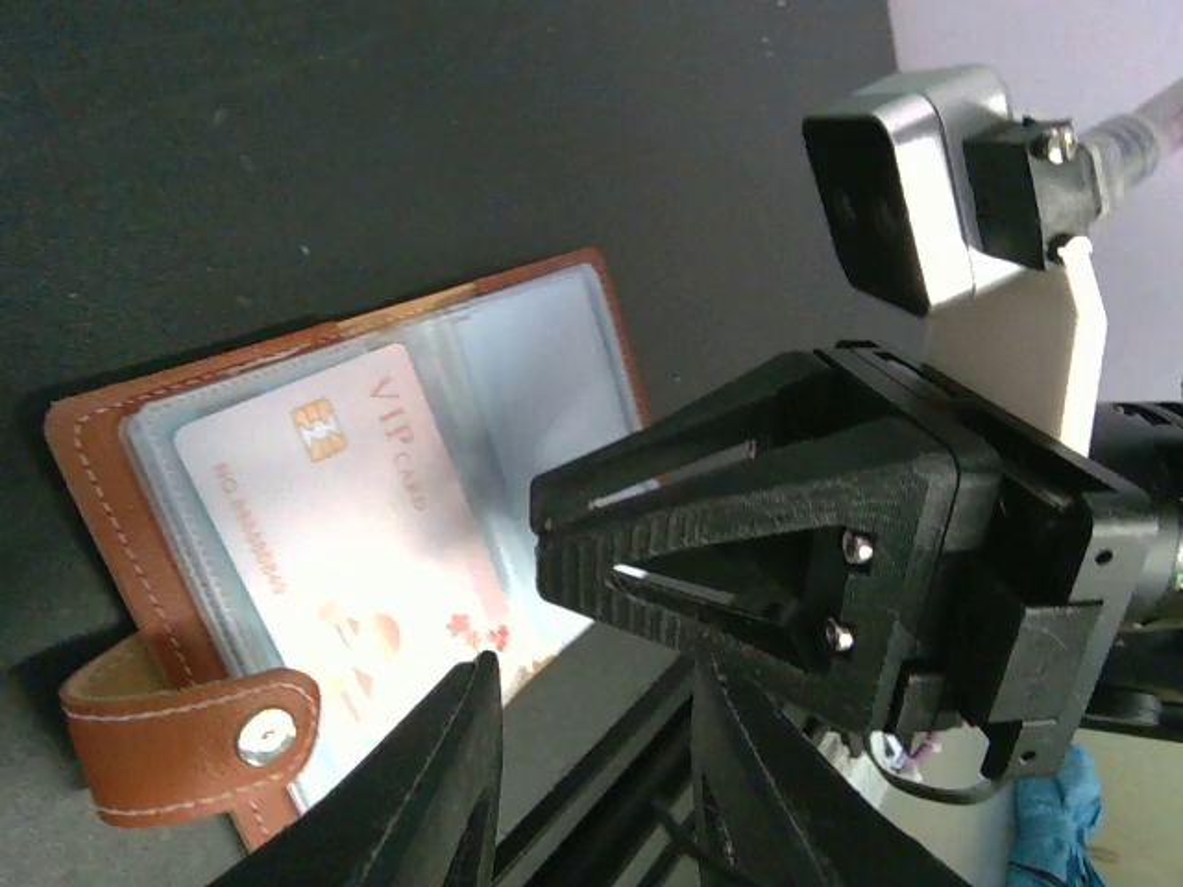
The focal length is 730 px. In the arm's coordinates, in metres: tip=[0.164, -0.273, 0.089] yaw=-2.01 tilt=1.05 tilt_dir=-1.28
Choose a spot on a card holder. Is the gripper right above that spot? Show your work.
Card holder: at (182, 730)
Spot straight below the gripper: (300, 656)
Error right in the image ≈ -0.026 m
Error up in the image ≈ -0.009 m
Image right, in the arm's axes = (cos(yaw), sin(yaw)) = (cos(-2.01), sin(-2.01)) = (-0.425, -0.905)
Image up, in the arm's axes = (-sin(yaw), cos(yaw)) = (0.905, -0.425)
Move = error right * image right + error up * image up = -0.026 * (-0.425, -0.905) + (-0.009) * (0.905, -0.425) = (0.003, 0.027) m
Target = tip + move = (0.164, -0.273) + (0.003, 0.027) = (0.167, -0.246) m
Length of the move = sqrt(0.003^2 + 0.027^2) = 0.027 m
Lined up (within 0.02 m)? 0.027 >= 0.02, so no
